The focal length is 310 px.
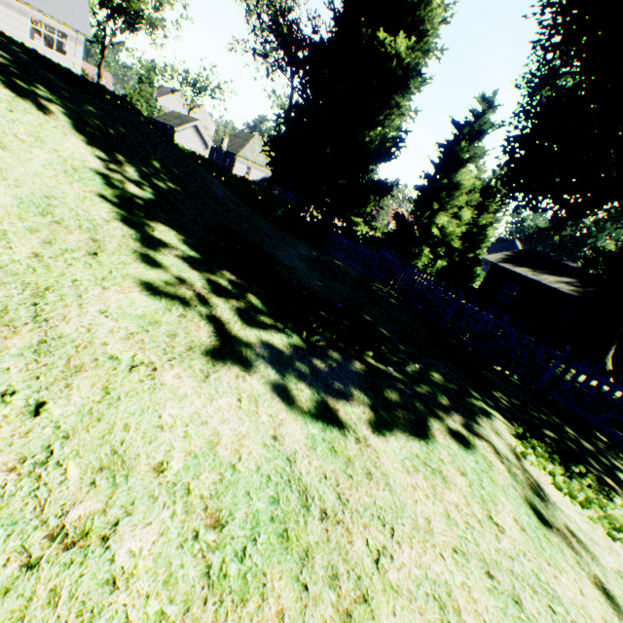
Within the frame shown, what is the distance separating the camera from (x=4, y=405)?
1.24 meters

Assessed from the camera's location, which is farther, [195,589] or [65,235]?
[65,235]

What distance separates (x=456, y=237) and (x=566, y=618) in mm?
41427

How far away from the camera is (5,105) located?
3469 millimetres

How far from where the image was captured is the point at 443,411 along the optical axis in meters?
3.29

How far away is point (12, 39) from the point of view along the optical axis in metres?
6.24

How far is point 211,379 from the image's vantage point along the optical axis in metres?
1.94

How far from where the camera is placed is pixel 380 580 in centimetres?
144

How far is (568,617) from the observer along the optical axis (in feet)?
5.59

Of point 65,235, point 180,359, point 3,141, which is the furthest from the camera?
point 3,141

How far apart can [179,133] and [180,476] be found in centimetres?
5348

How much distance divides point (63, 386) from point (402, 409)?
2558 millimetres

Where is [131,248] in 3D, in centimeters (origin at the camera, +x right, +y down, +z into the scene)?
(-166, -58, 288)

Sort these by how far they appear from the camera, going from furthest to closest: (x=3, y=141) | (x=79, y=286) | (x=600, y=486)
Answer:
(x=600, y=486)
(x=3, y=141)
(x=79, y=286)

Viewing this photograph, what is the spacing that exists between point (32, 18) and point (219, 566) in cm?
5142

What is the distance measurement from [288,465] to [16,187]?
3.18m

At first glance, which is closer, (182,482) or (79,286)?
(182,482)

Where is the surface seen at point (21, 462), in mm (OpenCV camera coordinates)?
(-1038, 542, 1116)

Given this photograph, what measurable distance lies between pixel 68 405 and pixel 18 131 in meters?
3.66

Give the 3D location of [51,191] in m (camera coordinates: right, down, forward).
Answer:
(-2.45, -1.13, 2.93)

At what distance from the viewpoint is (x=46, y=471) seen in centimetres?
113

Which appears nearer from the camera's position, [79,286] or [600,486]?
[79,286]

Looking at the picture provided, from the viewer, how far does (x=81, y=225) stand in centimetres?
274
